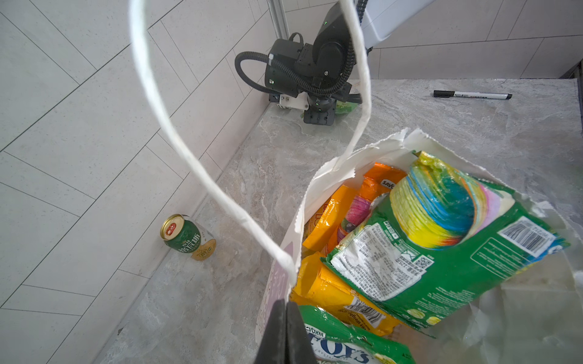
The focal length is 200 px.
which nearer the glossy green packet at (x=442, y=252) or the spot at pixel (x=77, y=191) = glossy green packet at (x=442, y=252)
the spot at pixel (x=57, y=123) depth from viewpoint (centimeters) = 33.5
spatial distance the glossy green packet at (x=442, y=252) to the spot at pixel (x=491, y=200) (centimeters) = 4.8
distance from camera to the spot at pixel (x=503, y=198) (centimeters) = 14.4
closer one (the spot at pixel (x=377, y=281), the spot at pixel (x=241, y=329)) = spot at pixel (x=377, y=281)
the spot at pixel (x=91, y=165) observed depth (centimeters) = 38.4
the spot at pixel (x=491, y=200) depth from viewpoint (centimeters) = 14.5
